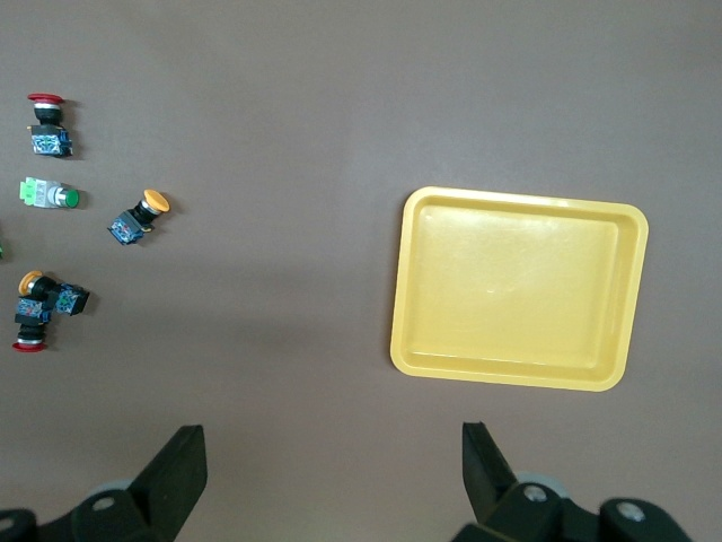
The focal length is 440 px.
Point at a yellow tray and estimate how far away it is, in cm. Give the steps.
Location: (517, 287)
Edges: (398, 278), (635, 300)
Size in pixels = sqrt((635 - 398)**2 + (300 - 278)**2) = 238 px
True size ~ 33.2 cm
Distance from the camera = focal length * true size / size in pixels = 440 * 33.2 / 238 = 61.4 cm
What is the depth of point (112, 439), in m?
0.664
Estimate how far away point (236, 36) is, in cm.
58.9
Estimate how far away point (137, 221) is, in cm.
59.4
